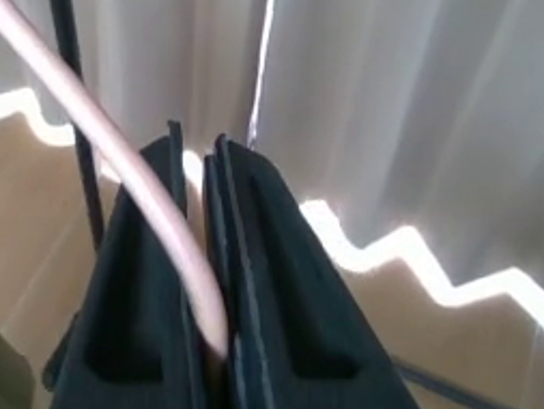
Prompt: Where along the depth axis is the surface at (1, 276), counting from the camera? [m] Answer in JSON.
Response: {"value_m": 1.130}

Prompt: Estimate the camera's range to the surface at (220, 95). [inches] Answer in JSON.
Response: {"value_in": 40.6}

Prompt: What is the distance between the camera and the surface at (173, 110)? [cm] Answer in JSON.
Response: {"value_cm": 110.0}

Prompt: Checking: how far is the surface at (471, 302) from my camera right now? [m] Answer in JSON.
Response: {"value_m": 1.187}

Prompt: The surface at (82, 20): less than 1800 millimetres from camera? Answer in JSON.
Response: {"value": true}

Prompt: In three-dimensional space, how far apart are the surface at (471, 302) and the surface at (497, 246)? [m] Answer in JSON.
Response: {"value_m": 0.102}

